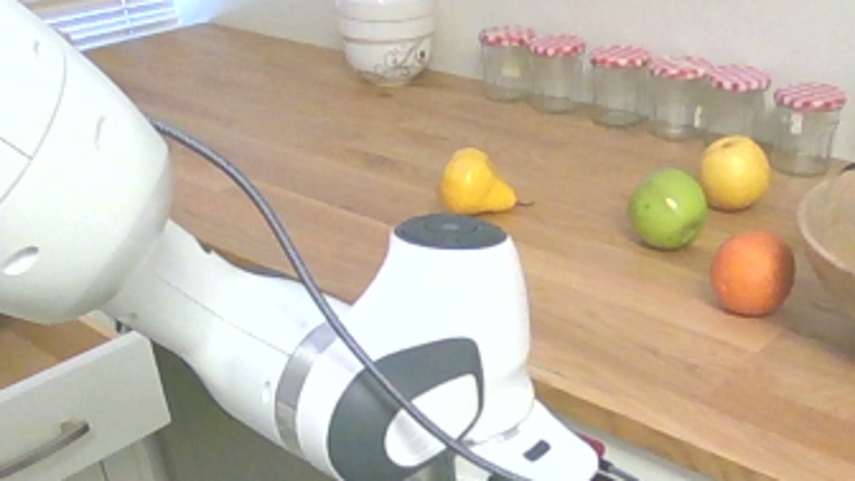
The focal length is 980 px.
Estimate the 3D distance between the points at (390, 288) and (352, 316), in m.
0.027
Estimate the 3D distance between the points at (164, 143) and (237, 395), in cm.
21.0
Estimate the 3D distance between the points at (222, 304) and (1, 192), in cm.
23.1
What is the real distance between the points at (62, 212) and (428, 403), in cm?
23.4
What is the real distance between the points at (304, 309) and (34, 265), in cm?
22.5
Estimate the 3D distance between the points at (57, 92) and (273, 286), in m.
0.250
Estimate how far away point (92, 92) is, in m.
0.354
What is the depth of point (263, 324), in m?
0.570
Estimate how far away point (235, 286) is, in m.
0.578
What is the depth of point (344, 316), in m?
0.553
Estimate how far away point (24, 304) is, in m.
0.369
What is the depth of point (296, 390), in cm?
53.7
